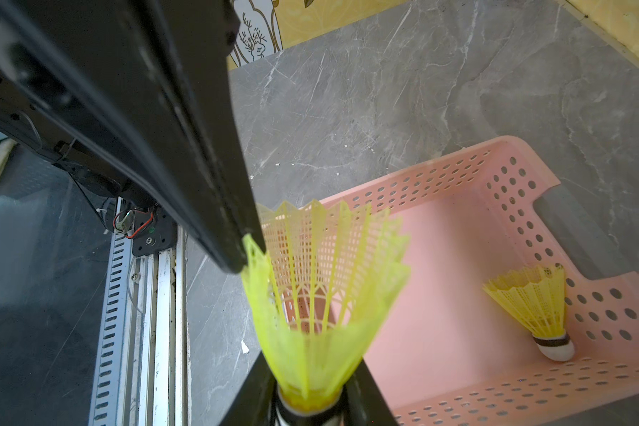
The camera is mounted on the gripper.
In the left-right direction, the shuttlecock at <528, 291> is displaced from the claw by 22.6 centimeters right.
The shuttlecock at <528, 291> lies ahead of the gripper tips, along the gripper axis, by 12.6 centimeters.
